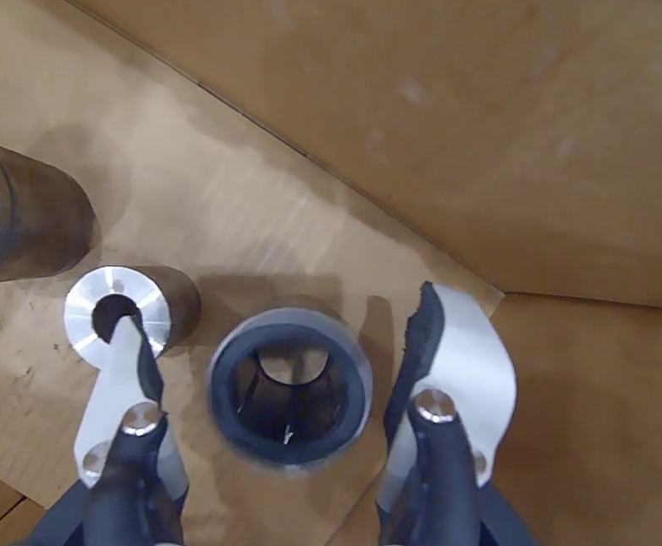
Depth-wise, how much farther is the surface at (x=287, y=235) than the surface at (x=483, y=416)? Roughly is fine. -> roughly 10 cm
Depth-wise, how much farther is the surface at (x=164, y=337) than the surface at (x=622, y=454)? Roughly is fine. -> roughly 4 cm
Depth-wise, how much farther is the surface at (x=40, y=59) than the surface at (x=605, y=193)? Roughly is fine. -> roughly 9 cm
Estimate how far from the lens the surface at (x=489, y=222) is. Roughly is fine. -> roughly 13 cm
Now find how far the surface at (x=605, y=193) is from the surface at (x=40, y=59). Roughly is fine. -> roughly 22 cm
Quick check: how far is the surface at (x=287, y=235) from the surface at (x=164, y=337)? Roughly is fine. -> roughly 7 cm
